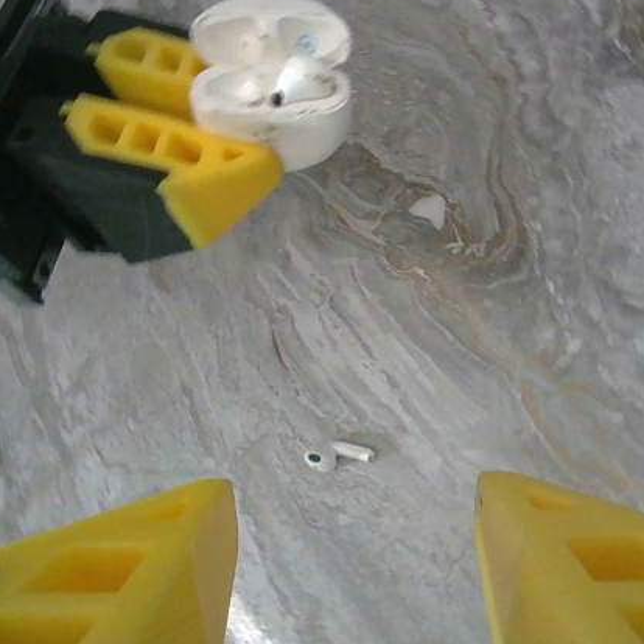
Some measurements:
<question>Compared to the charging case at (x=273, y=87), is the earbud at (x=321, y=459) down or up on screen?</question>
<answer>down</answer>
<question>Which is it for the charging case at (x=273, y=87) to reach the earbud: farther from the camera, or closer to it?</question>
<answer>farther</answer>
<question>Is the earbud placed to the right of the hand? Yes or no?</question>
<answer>no</answer>
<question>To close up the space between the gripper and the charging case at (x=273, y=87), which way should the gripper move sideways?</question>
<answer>left</answer>
